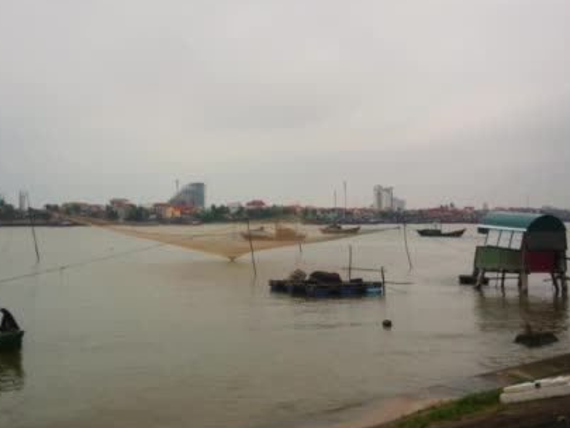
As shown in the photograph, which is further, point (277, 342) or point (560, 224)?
point (560, 224)

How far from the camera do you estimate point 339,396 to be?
1059 centimetres

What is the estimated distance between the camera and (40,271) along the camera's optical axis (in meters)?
38.3

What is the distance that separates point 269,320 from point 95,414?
943cm

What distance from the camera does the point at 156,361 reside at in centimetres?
1331

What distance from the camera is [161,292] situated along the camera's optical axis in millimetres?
26985

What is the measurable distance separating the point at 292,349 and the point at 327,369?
208cm

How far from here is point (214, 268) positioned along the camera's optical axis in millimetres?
39645

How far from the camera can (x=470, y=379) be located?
36.6 ft

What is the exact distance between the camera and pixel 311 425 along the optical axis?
9.04 m

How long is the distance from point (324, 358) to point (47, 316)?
11055 millimetres

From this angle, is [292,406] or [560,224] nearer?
[292,406]

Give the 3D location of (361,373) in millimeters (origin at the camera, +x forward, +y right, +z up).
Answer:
(12122, 1523, -3229)

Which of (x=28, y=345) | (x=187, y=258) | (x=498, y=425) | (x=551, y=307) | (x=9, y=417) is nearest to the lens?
(x=498, y=425)

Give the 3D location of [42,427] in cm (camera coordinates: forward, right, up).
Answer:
(911, -379, -335)

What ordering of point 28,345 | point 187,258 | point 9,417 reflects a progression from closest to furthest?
point 9,417 < point 28,345 < point 187,258

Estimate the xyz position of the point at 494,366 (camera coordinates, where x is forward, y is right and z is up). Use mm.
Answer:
(12446, 4272, -3127)

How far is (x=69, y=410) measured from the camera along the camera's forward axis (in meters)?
9.87

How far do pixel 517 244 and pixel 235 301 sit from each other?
11031 millimetres

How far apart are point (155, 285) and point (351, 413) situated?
855 inches

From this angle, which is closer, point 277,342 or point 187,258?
point 277,342

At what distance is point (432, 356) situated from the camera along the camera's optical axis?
1361 centimetres

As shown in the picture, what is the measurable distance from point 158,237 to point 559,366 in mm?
25379
